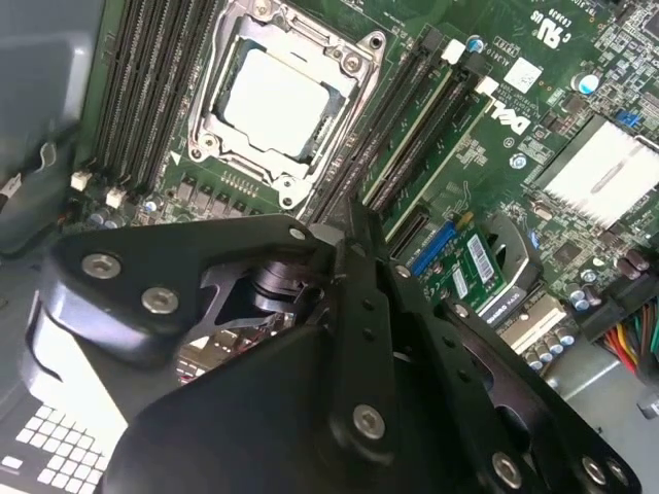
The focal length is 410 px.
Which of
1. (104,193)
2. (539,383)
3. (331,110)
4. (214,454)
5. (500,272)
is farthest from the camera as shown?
(104,193)

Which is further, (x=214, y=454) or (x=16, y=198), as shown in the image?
(x=16, y=198)

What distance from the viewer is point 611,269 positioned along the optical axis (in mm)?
236

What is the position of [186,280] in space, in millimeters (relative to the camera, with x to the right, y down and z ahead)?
(-28, 7, 82)

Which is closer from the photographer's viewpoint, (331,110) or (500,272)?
(500,272)

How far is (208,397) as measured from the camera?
0.214ft

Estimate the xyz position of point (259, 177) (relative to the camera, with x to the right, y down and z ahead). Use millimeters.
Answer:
(-37, -36, 221)

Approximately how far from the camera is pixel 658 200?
0.212 metres

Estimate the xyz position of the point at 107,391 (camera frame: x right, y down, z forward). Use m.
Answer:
(-0.036, 0.024, 0.066)

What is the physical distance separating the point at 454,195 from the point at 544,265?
2.85 inches

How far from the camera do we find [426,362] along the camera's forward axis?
9.2cm

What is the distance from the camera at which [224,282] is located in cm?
10.2

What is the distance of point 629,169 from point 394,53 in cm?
12.5

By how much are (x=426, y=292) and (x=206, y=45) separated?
165mm

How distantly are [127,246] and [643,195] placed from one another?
22.9cm

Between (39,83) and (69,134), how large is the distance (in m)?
0.042

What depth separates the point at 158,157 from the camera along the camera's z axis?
0.221 metres

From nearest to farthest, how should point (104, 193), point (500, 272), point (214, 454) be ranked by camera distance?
point (214, 454)
point (500, 272)
point (104, 193)

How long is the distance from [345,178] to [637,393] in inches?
7.72

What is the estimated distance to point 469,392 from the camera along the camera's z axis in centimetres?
8.2

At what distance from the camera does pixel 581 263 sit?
0.236 metres

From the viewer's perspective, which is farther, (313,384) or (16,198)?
(16,198)

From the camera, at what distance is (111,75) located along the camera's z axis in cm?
20.2
